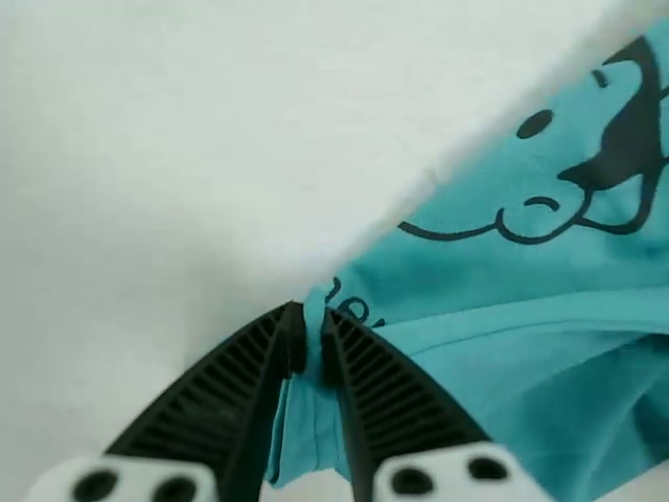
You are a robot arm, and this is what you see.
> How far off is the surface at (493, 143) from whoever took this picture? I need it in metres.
About 0.148 metres from the camera.
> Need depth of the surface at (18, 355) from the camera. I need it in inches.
It's about 7.1 inches away.
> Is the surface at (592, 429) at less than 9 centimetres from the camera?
no
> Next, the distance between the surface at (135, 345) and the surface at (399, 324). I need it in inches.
My estimate is 4.0 inches.
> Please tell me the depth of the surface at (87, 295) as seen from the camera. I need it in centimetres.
Looks like 17.1 centimetres.
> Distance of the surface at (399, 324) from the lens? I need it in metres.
It's roughly 0.150 metres from the lens.
